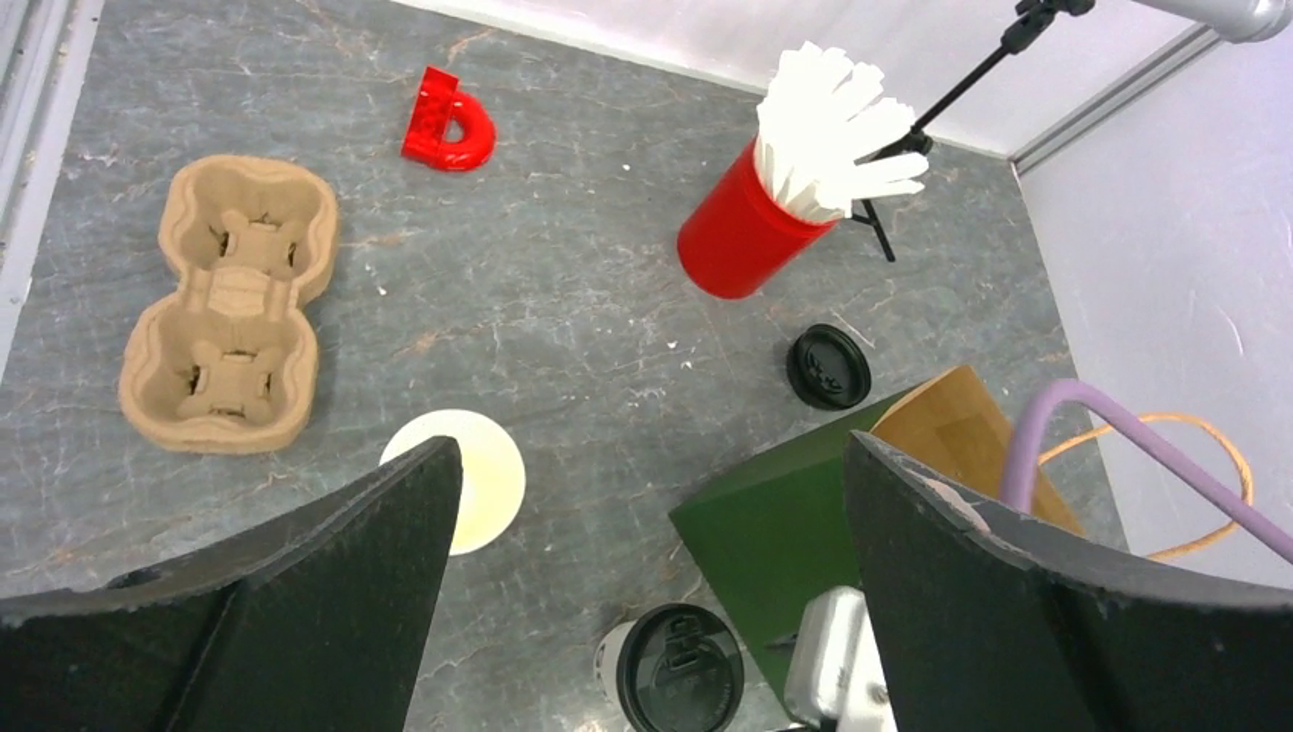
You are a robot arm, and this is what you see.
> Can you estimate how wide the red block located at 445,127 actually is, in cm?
About 7.9 cm.
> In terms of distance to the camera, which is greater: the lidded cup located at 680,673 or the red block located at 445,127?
The red block.
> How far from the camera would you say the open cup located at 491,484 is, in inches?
About 16.3 in.
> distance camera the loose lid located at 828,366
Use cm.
About 69.4 cm.
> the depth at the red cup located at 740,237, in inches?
About 23.7 in.
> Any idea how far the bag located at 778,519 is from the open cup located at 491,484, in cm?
About 18.9 cm.
